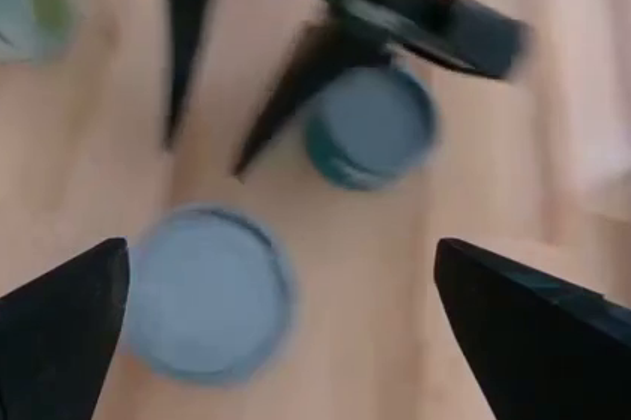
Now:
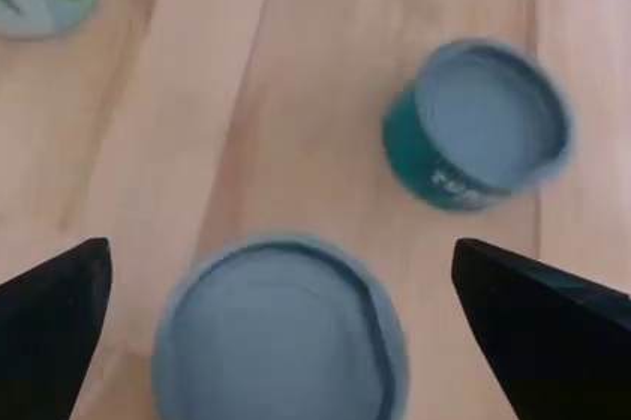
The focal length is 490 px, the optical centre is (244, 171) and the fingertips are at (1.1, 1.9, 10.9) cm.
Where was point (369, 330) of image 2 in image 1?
[270, 272]
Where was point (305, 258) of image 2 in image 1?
[224, 223]
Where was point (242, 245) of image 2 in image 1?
[175, 212]
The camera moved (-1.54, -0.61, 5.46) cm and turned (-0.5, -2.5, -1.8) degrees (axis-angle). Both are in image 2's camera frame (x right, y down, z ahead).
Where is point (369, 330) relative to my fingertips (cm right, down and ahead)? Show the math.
Match in image 1: (270, 272)
Lens distortion: small
With the camera's turn undone = (270, 272) rotated by (0.5, 2.5, 1.8) degrees = (288, 269)
Parallax in x = 288 - 369 = -81 px
Pixels from centre = 288 - 244 = 44 px
Depth = (focal length × move right - pixels from centre × move ahead) / parallax = (490 × (-1.54) - 44 × 5.46) / (-81) = (-754.6 - 240.24) / (-81) = -994.84 / (-81) = 12.3 cm
Right of the camera = (x - centre x) × depth / focal length = (369 - 244) × 12.3 / 490 = 3.1 cm
Down from the camera = (y - centre y) × depth / focal length = (330 - 171) × 12.3 / 490 = 4.0 cm
Offset = (right, down, depth) - fingertips = (3.1, 4.0, 12.3) - (1.1, 1.9, 10.9) = (2.0, 2.1, 1.4) cm
Between the fingers? no
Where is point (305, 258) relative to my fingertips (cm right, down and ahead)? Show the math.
Match in image 1: (224, 223)
Lens distortion: small
With the camera's turn undone = (224, 223) rotated by (0.5, 2.5, 1.8) degrees = (244, 218)
Parallax in x = 244 - 305 = -61 px
Pixels from centre = 244 - 244 = 0 px
Depth = (focal length × move right - pixels from centre × move ahead) / parallax = (490 × (-1.54) - 0 × 5.46) / (-61) = (-754.6 - 0) / (-61) = -754.6 / (-61) = 12.4 cm
Right of the camera = (x - centre x) × depth / focal length = (305 - 244) × 12.4 / 490 = 1.5 cm
Down from the camera = (y - centre y) × depth / focal length = (258 - 171) × 12.4 / 490 = 2.2 cm
Offset = (right, down, depth) - fingertips = (1.5, 2.2, 12.4) - (1.1, 1.9, 10.9) = (0.4, 0.3, 1.5) cm
Between the fingers? maybe
